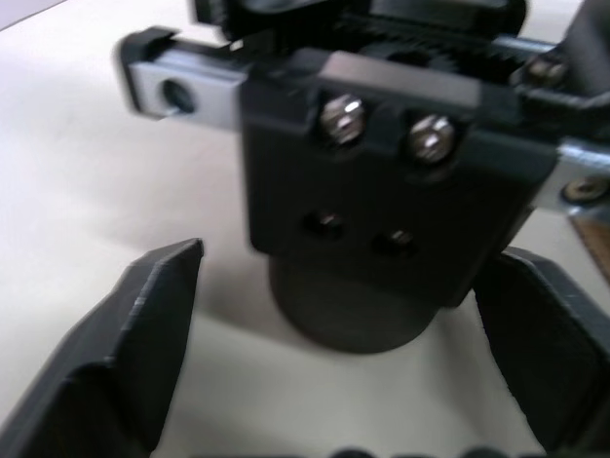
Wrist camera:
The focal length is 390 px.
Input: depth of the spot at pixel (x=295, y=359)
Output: 9.1 cm.
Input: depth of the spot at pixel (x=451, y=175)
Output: 5.4 cm.
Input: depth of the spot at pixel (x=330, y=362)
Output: 9.1 cm.
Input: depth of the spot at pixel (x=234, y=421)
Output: 7.9 cm.
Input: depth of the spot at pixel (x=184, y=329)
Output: 8.1 cm.
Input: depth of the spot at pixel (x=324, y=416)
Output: 8.3 cm.
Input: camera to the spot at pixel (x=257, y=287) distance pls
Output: 10.1 cm.
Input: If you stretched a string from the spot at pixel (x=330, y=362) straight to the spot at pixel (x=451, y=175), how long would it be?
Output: 5.6 cm.
